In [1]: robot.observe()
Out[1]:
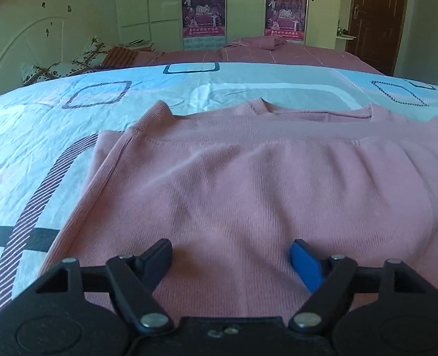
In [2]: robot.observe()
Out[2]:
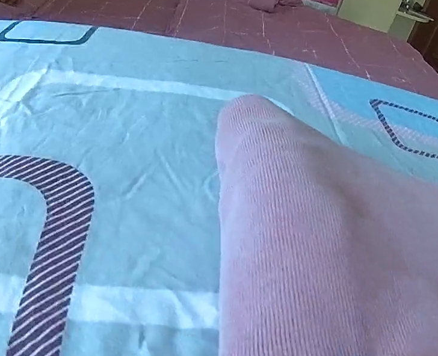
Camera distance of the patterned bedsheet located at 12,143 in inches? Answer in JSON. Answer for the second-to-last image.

{"value_in": 11.1}

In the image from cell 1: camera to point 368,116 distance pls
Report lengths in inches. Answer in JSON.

{"value_in": 12.2}

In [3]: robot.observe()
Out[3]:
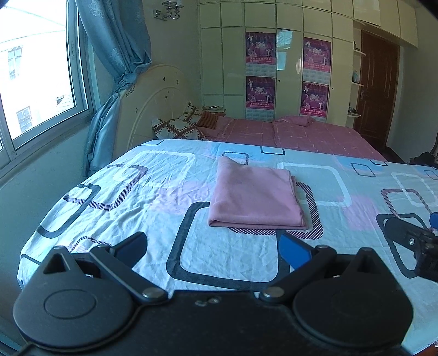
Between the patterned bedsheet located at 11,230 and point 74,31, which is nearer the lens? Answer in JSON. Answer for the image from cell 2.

{"value": "patterned bedsheet located at 11,230"}

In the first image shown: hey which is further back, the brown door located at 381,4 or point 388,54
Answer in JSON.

{"value": "point 388,54"}

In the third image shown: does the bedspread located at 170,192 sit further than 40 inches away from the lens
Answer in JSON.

{"value": false}

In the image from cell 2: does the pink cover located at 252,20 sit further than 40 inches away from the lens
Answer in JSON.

{"value": true}

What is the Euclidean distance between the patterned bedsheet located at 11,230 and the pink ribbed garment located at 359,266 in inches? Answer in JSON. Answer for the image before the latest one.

{"value_in": 7.1}

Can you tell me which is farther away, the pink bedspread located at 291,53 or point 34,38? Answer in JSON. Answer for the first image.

{"value": "pink bedspread located at 291,53"}

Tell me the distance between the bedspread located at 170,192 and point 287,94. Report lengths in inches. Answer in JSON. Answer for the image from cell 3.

{"value_in": 96.2}

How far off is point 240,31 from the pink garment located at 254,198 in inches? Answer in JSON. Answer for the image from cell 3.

{"value_in": 99.3}

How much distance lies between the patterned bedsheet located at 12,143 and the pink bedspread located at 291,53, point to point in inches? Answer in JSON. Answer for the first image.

{"value_in": 64.3}

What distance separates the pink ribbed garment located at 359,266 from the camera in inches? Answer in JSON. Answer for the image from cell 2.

{"value_in": 7.1}

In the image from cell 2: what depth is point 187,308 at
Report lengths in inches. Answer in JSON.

{"value_in": 8.2}

